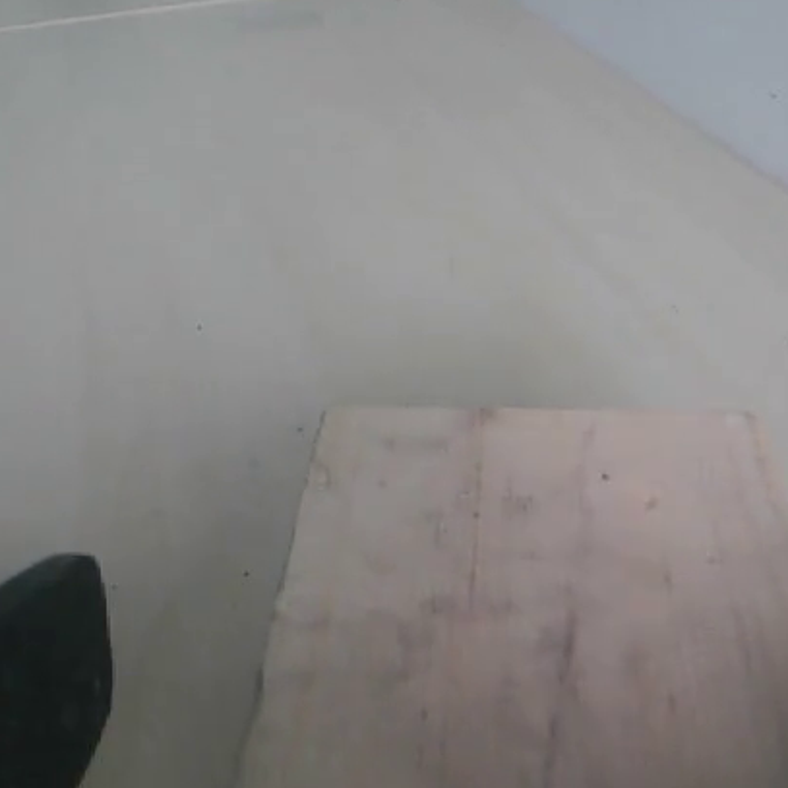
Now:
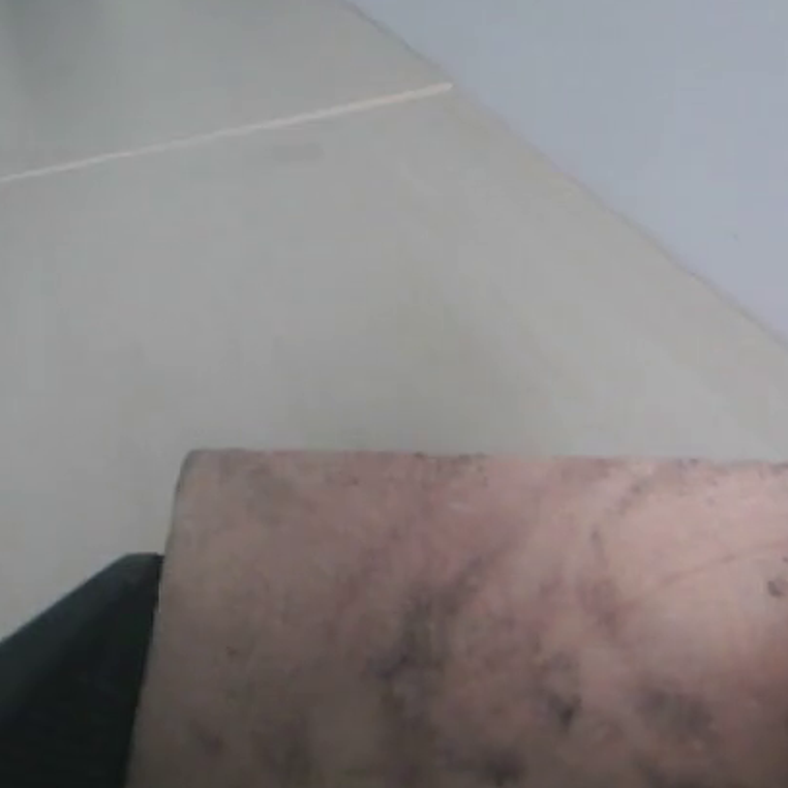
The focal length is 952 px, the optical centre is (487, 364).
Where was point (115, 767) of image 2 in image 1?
on the gripper
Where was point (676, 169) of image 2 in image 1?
[689, 3]
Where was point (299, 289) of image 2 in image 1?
[265, 128]
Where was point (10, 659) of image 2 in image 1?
on the gripper
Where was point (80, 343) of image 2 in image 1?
[16, 169]
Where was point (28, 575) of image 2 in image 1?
out of view
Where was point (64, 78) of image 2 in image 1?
out of view
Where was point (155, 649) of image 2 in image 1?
on the gripper
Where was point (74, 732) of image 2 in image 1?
on the gripper
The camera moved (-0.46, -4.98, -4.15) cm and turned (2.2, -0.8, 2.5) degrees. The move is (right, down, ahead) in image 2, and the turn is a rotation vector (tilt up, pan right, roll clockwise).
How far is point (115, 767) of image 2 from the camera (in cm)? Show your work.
Match in image 1: it moves with the camera, so can't triangulate
Depth by eye ~ 9.9 cm
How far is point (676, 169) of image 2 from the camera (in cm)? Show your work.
Match in image 1: (689, 3)
Lens distortion: small
Corrected for the turn = (689, 3) rotated by (-2.2, 0.8, -2.5) degrees = (685, 35)
Disparity in y = 35 - 169 = -134 px
Pixels from centre = 35 - 364 = -329 px
Depth = (focal length * move down - pixels from centre * move ahead) / disparity = (952 * (-4.98) - (-329) * (-4.15)) / (-134) = (-4740.96 - 1365.35) / (-134) = -6106.31 / (-134) = 45.6 cm
